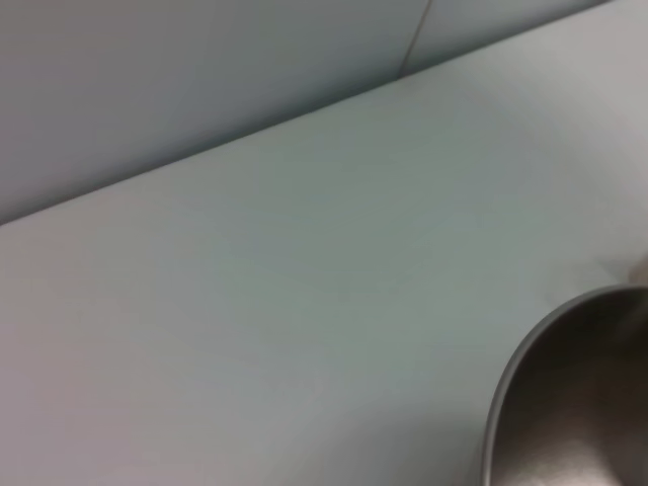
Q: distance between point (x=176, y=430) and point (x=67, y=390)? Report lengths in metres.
0.048 m.

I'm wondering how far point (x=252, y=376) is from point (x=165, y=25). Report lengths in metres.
0.171 m.

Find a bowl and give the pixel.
(x=567, y=406)

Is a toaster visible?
No.

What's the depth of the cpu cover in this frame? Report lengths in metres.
Cpu cover not found.

